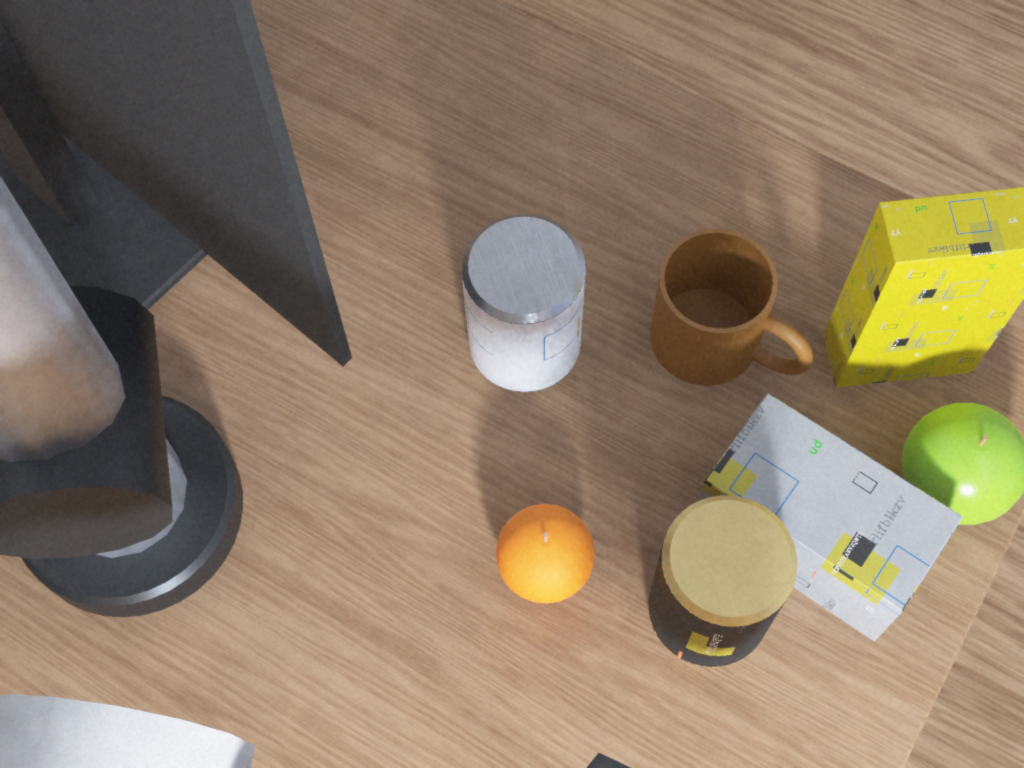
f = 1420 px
(1) Compute the depth of the point at [75, 150] in camera coordinates. A rough figure will do.
Solution: 100 centimeters
(2) What's the z-distance of the box seen at [836, 514] from the camera? A rough figure will do.
Solution: 82 centimeters
(3) What distance is the can seen at [524, 301] from the camera at? A rough figure will do.
Solution: 84 centimeters
(4) I want to know how far the can seen at [524, 301] is from the box seen at [836, 514]. A rough figure will do.
Solution: 22 centimeters
(5) Given the point at [623, 658] and the point at [279, 208], return the one farther from the camera.
Solution: the point at [623, 658]
(6) Estimate the camera's range to the point at [911, 516]. A rough figure will do.
Solution: 82 centimeters
(7) Which sits further from the lens, the point at [229, 393] or the point at [13, 485]?
Solution: the point at [229, 393]
(8) Estimate the distance between the camera and the point at [939, 500]. A rough figure will do.
Solution: 85 centimeters
